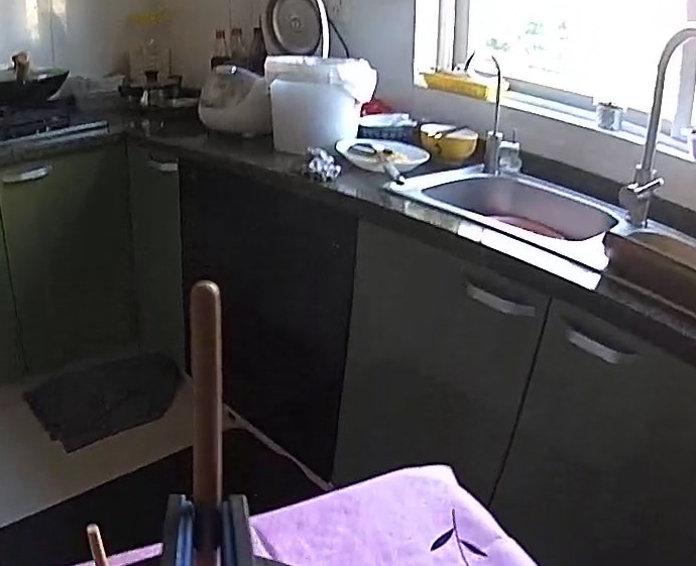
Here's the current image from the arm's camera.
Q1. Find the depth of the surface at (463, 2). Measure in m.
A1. 1.61 metres.

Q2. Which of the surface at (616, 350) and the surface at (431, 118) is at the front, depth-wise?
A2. The surface at (616, 350).

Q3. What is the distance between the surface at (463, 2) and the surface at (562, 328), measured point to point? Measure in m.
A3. 1.10 metres.

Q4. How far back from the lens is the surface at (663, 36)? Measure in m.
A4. 1.27 metres.

